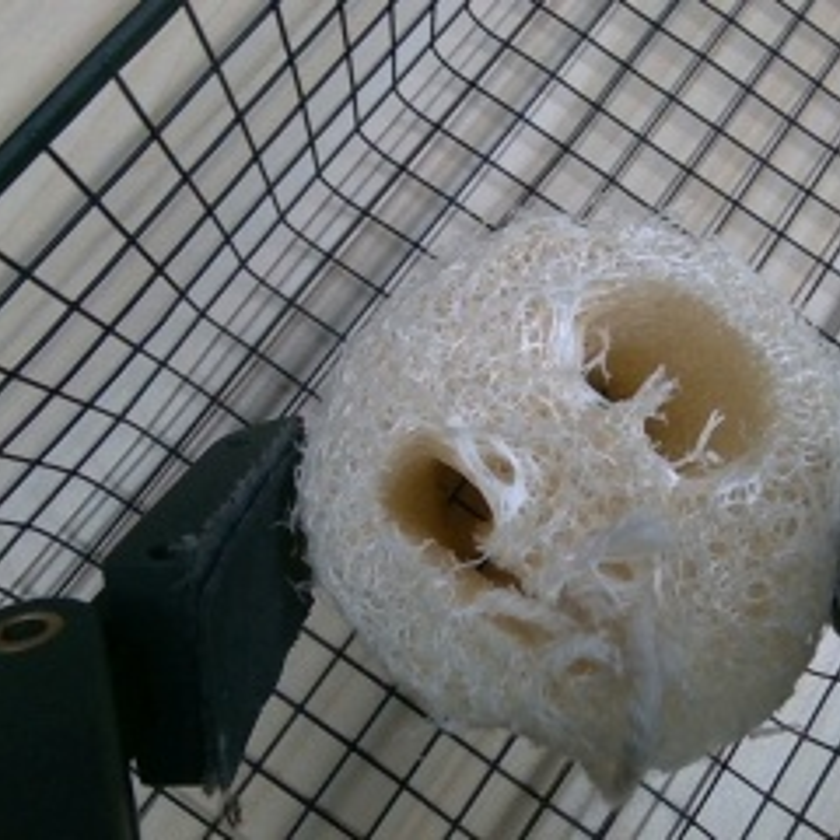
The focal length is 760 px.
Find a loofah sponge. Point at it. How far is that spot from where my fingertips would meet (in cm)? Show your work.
Where the fingertips would meet: pixel (555, 471), depth ≈ 11.4 cm
Loofah sponge: pixel (579, 467), depth ≈ 6.9 cm
Forward = object depth - fingertip depth = 6.9 - 11.4 = -4.5 cm
Right of the fingertips ≈ -0.1 cm
Down from the fingertips ≈ -0.3 cm
Straight-line distance = √(forward² + right² + down²) = √((-4.5)² + (-0.1)² + (-0.3)²) = 4.5 cm
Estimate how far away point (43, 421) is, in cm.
15.3
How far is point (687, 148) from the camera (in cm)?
17.8
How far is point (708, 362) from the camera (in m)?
0.08
